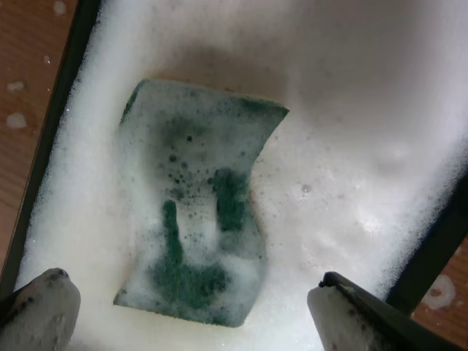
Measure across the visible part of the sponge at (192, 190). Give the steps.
Actual size ≈ 12.4 cm
Edges: (175, 316), (207, 88)
Size in pixels = √((207 - 175)² + (316 - 88)²) = 230 px
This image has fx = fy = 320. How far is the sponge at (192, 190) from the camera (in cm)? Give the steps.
Distance from the camera = focal length × actual size / size in pixels = 320 × 12.4 / 230 = 17.3 cm
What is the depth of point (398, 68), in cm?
15.4
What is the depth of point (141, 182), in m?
0.162
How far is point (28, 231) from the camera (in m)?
0.196
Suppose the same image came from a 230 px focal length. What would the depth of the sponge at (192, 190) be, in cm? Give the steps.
Distance from the camera = focal length × actual size / size in pixels = 230 × 12.4 / 230 = 12.4 cm
